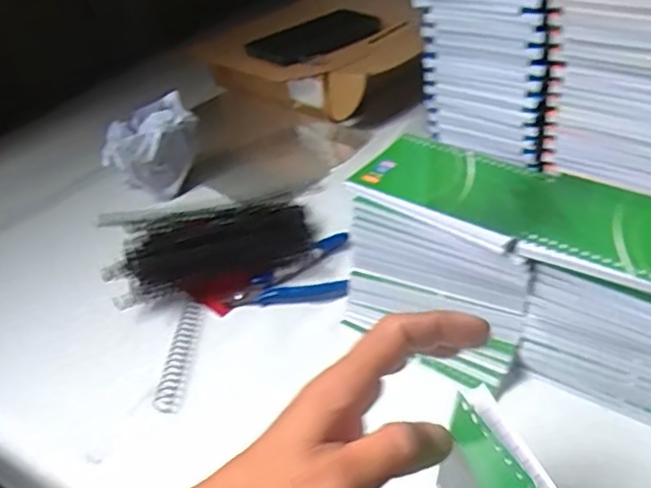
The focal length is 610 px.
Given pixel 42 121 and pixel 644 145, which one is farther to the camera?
pixel 42 121

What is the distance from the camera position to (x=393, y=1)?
2.711ft

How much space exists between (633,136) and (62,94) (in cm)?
79.4

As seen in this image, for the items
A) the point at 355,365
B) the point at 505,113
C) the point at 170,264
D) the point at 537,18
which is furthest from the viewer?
the point at 170,264

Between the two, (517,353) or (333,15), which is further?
(333,15)

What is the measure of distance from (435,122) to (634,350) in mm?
226

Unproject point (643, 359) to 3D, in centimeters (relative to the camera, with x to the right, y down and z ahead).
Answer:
(19.4, 7.1, 36.3)

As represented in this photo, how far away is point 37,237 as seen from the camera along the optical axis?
24.88 inches

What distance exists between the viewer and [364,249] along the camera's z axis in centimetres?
45.1

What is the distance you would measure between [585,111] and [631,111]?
3.1 centimetres

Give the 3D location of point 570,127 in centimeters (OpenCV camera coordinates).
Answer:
(17.1, -8.1, 41.7)

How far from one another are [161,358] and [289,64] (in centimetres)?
40.2

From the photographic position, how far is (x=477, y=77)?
1.445ft

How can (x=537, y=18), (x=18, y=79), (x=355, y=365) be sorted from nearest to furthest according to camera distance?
(x=355, y=365)
(x=537, y=18)
(x=18, y=79)

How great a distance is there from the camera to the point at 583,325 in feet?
1.239

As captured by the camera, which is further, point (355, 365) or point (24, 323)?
point (24, 323)

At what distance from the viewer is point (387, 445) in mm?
231

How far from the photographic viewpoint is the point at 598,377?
0.390 metres

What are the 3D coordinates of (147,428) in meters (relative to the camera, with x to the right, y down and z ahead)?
(-0.122, 0.127, 0.432)

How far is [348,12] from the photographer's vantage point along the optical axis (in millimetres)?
833

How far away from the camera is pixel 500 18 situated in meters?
0.400

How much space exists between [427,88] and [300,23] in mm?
422

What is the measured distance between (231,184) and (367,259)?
0.867 ft
